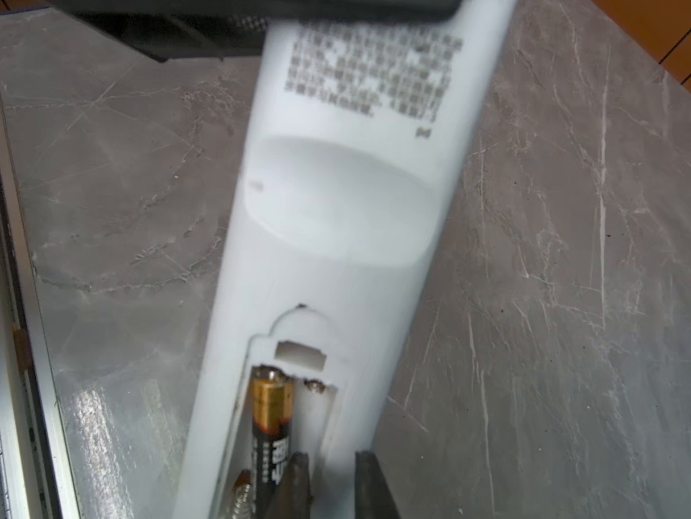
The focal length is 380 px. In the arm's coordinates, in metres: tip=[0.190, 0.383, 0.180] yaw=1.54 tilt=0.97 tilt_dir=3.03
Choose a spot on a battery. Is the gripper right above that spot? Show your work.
Battery: at (270, 385)
Going straight down, the gripper lands at: (335, 470)
Gap right in the image: about -0.017 m
Gap up in the image: about 0.016 m
Image right, in the arm's axes = (cos(yaw), sin(yaw)) = (cos(1.54), sin(1.54)) = (0.031, 1.000)
Image up, in the arm's axes = (-sin(yaw), cos(yaw)) = (-1.000, 0.031)
Move = gap right * image right + gap up * image up = -0.017 * (0.031, 1.000) + 0.016 * (-1.000, 0.031) = (-0.017, -0.017) m
Target = tip + move = (0.190, 0.383) + (-0.017, -0.017) = (0.173, 0.366) m
Length of the move = sqrt((-0.017)^2 + (-0.017)^2) = 0.024 m
Lined up (within 0.02 m)? 0.024 >= 0.02, so no
